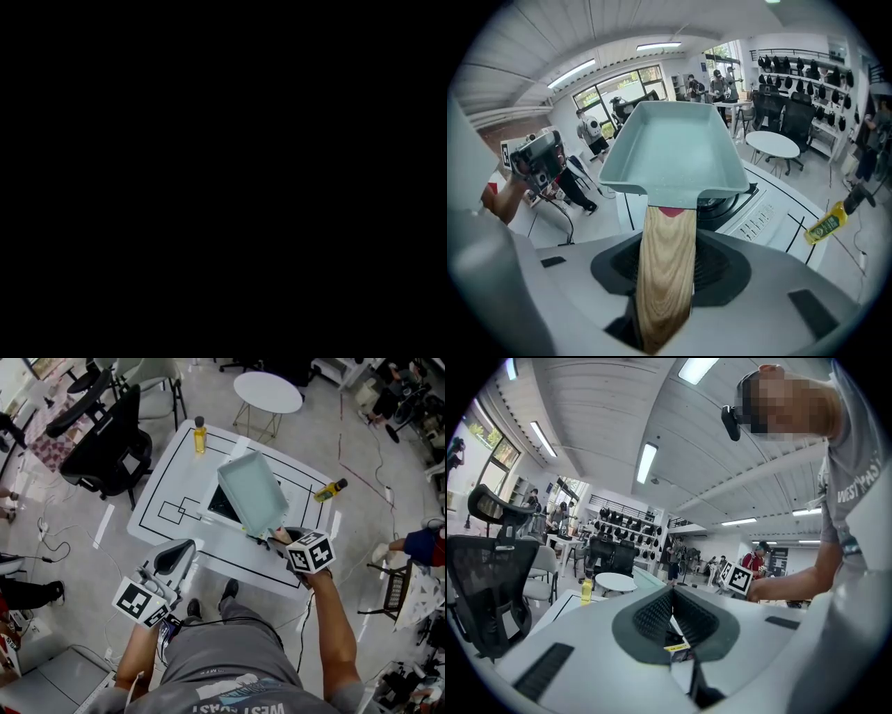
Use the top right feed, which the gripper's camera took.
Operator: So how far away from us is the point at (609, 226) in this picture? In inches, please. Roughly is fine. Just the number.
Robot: 51
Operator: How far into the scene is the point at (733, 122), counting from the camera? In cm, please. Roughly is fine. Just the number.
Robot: 192
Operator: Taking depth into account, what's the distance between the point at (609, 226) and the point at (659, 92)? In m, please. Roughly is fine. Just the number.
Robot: 4.85
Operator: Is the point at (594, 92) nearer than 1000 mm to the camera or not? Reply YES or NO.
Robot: NO.
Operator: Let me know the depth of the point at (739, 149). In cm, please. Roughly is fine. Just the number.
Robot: 182
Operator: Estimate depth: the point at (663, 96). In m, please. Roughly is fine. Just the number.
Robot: 3.81
